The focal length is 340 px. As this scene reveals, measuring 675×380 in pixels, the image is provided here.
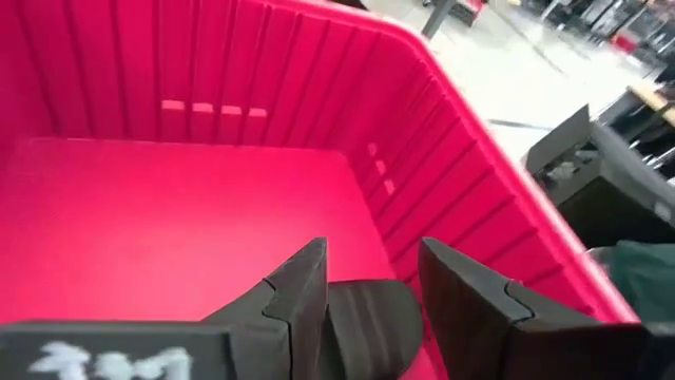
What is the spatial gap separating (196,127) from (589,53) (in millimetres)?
6517

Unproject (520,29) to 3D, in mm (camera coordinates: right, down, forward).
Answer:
(2518, -2263, 4705)

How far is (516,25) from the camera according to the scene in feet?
15.422

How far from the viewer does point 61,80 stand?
0.311 meters

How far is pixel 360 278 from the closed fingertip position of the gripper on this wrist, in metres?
0.299

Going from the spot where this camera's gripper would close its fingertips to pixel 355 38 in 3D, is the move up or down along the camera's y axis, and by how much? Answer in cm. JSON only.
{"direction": "up", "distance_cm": 18.4}

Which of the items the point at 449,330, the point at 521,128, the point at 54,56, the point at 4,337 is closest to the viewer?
the point at 4,337

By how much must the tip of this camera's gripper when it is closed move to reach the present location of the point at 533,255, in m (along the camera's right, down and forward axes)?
(0.140, 0.031, 0.155)

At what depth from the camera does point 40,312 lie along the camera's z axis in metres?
0.265

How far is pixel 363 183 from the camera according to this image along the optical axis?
47.3 cm

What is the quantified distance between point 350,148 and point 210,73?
0.214m

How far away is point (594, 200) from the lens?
1622 millimetres

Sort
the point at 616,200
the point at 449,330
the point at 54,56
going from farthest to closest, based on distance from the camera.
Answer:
the point at 616,200 > the point at 54,56 > the point at 449,330

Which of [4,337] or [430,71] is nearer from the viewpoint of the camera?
[4,337]

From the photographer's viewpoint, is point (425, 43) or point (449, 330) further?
point (425, 43)

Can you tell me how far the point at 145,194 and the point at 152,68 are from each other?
0.420 feet

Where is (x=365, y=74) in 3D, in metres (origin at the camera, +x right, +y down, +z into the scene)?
(0.031, -0.141, 0.409)

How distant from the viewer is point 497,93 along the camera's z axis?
3.046m

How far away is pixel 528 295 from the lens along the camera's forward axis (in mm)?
67

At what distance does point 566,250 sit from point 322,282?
0.777 feet

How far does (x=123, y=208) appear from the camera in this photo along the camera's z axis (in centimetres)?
33.9

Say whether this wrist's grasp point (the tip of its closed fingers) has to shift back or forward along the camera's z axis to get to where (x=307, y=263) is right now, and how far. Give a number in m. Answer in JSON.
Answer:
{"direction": "back", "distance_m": 0.026}

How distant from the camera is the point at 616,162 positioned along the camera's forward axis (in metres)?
1.854

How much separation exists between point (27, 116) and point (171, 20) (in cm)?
17.4

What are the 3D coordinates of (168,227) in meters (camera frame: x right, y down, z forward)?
(-0.174, 0.036, 0.345)

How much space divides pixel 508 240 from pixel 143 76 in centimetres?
36.9

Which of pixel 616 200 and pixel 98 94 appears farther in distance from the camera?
pixel 616 200
